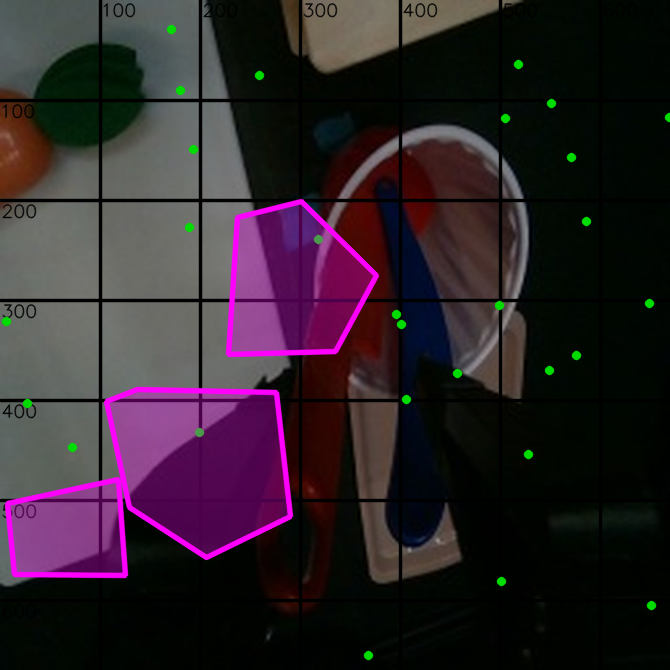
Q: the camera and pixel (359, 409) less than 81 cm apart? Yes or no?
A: Yes
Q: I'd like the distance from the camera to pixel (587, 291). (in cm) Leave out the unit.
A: 33.6
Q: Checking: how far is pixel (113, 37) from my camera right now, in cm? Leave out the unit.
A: 22.0
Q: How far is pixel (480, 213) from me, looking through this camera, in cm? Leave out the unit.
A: 20.7
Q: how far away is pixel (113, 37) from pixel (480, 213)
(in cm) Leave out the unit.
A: 20.8
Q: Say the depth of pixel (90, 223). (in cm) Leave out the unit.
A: 25.1
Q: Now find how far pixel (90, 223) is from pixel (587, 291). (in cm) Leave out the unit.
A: 36.9
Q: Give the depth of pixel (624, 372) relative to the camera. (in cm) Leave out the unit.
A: 37.4
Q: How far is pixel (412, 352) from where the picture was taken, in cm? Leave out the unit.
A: 20.0
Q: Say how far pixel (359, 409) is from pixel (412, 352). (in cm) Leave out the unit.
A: 14.7
